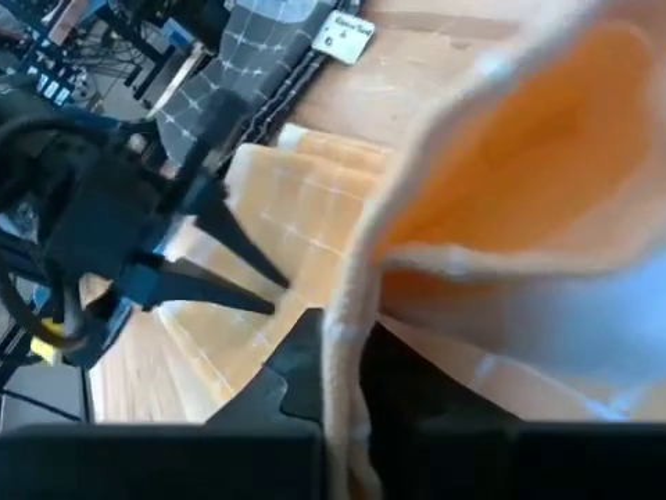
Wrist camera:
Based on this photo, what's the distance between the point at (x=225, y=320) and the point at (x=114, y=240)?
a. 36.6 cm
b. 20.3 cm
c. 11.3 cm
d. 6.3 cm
c.
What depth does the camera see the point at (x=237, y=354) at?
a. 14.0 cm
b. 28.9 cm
b.
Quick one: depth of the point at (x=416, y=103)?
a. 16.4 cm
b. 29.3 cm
b.
